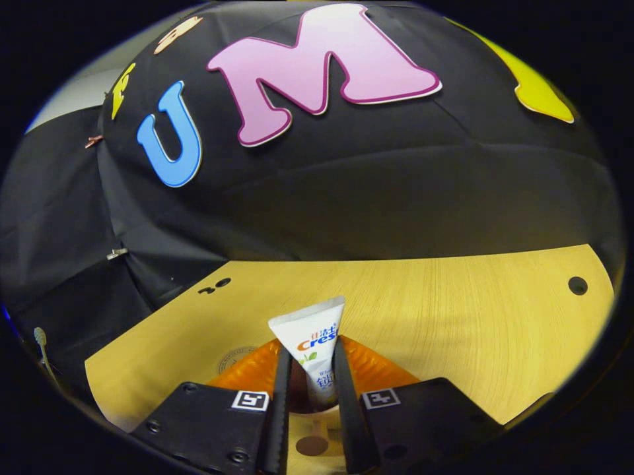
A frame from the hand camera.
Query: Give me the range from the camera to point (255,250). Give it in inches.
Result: The camera is 23 inches from point (255,250).
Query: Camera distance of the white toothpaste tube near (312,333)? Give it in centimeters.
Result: About 11 centimeters.
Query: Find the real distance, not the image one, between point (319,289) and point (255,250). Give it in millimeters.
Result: It's about 270 millimeters.
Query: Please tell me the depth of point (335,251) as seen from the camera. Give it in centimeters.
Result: It's about 47 centimeters away.
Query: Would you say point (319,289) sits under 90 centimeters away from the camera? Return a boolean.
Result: True
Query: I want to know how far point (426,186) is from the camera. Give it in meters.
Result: About 0.29 meters.
